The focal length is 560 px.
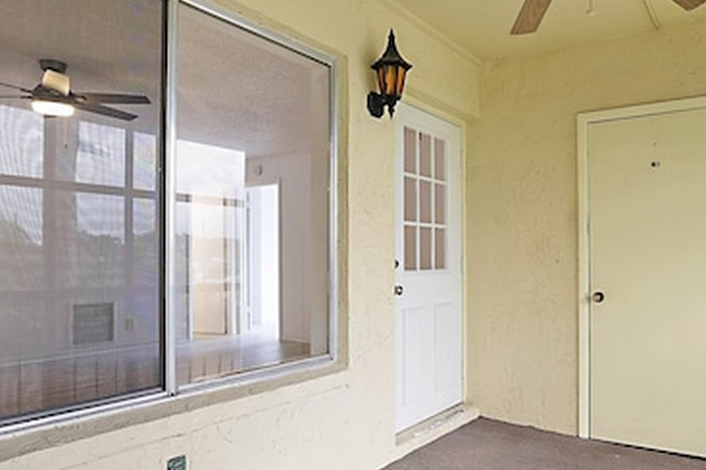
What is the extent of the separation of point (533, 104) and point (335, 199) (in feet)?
5.80

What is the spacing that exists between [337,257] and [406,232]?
0.81 meters

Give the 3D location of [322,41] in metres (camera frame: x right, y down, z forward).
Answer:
(-0.13, -0.96, 2.88)

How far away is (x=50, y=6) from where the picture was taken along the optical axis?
2.00 meters

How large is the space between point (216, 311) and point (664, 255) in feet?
8.51

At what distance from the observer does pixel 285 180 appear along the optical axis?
287cm

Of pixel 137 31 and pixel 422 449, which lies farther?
pixel 422 449

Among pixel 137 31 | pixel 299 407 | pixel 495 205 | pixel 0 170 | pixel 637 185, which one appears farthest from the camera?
pixel 495 205

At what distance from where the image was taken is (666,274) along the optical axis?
319cm

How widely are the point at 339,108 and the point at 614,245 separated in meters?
1.92

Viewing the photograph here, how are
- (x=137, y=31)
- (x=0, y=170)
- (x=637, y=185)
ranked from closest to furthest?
(x=0, y=170) < (x=137, y=31) < (x=637, y=185)

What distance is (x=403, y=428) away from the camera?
3.45 meters

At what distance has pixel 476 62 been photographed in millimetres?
4052

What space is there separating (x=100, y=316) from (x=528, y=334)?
2.74m

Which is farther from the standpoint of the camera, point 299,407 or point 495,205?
point 495,205

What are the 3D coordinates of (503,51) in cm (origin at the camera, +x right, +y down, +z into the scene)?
(105, -127, 383)

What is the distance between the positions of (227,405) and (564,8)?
274cm

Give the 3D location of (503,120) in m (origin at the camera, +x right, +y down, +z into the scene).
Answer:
(1.10, -0.82, 3.98)

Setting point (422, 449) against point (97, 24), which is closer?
point (97, 24)

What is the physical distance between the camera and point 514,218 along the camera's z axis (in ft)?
12.7

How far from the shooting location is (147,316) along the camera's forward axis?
2172 mm

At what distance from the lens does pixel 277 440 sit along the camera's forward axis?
2523mm

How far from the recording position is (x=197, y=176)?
2.40 metres
